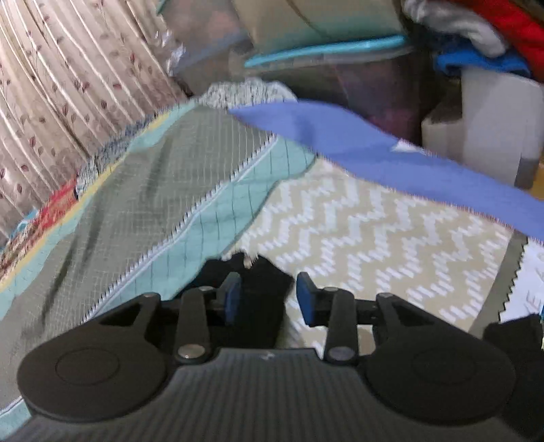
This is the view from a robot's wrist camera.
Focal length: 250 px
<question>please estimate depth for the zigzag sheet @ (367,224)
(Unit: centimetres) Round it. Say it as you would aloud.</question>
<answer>twenty-two centimetres</answer>
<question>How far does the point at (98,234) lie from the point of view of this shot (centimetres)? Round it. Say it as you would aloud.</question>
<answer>thirty-two centimetres</answer>
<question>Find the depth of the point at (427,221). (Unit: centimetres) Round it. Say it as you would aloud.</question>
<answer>twenty centimetres</answer>
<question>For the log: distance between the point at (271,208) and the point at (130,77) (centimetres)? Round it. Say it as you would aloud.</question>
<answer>ninety-nine centimetres</answer>
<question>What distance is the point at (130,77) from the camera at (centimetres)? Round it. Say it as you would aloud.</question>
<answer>eighty-one centimetres</answer>
